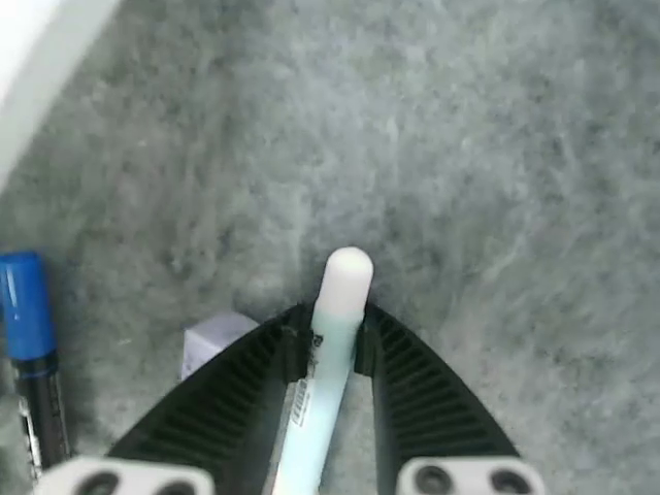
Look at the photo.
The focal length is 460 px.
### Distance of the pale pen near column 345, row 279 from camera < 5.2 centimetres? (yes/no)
no

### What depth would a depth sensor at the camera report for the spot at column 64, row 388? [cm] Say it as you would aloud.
thirteen centimetres

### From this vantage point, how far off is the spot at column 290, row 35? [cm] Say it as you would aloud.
ten centimetres

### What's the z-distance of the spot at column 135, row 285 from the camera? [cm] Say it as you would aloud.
twelve centimetres

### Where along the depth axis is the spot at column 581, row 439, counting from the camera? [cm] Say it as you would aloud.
thirteen centimetres

